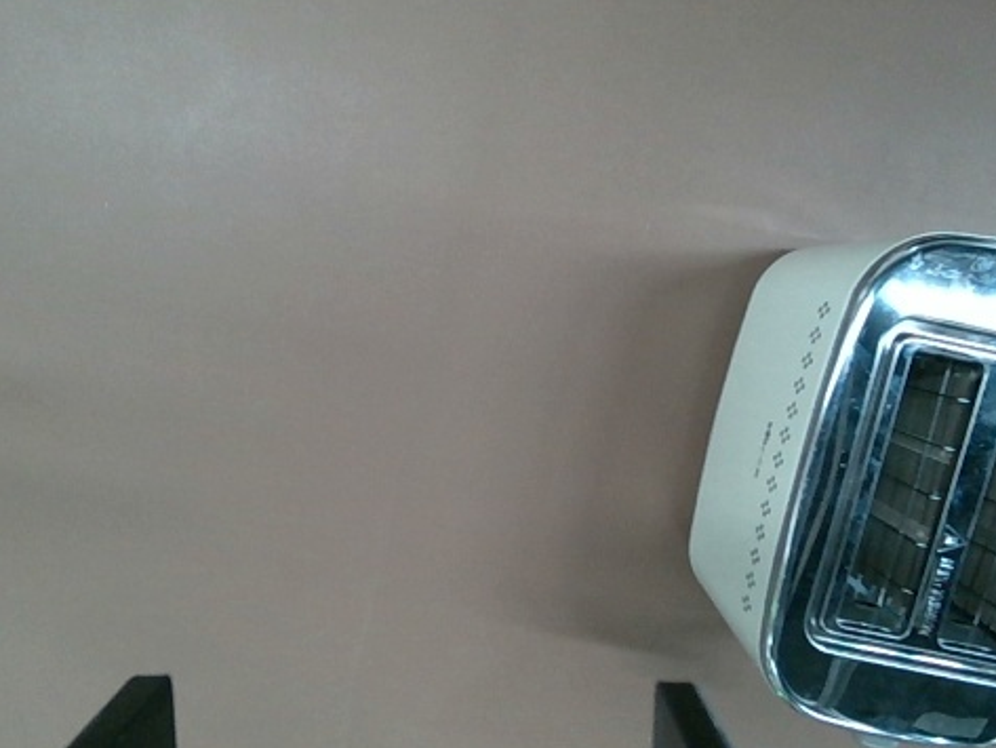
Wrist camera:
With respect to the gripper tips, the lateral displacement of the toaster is 0.237 m to the right.
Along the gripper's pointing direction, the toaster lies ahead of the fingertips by 0.239 m.
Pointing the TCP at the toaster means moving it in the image up.
